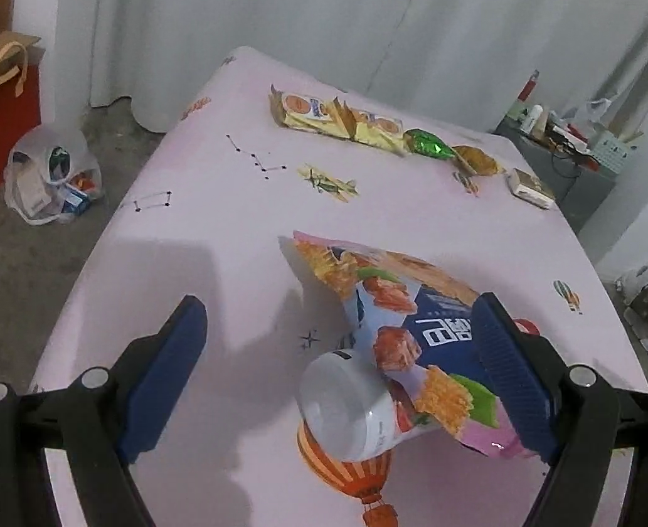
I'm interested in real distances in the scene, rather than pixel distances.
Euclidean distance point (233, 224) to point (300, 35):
0.811 m
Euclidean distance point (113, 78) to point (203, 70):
0.343 m
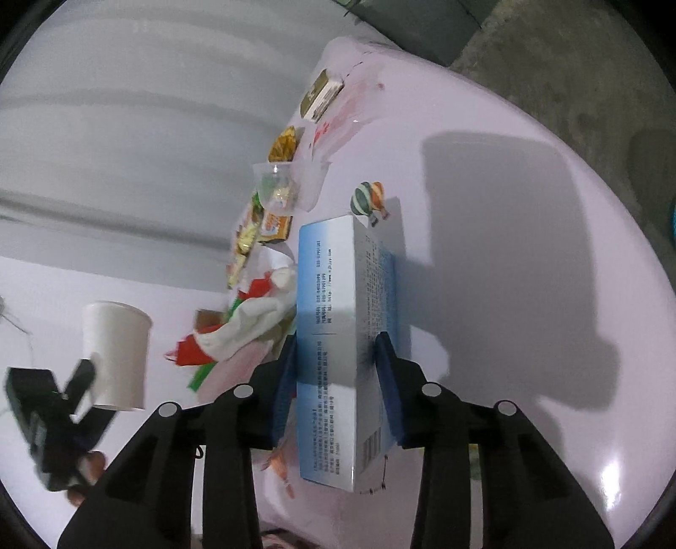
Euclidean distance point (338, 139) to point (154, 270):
1.142 m
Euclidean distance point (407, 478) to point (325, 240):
0.151 m
